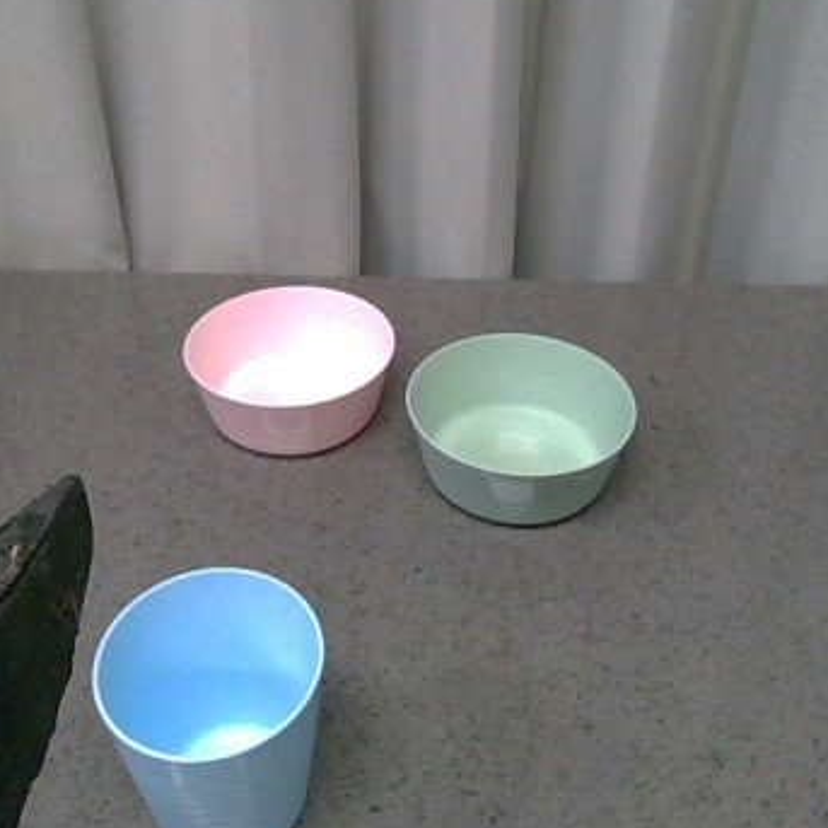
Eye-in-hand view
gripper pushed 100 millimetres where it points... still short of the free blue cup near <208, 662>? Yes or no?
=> Yes.
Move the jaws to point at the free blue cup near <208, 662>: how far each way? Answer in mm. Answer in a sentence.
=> Adjust 77 millimetres to the left and 242 millimetres down.
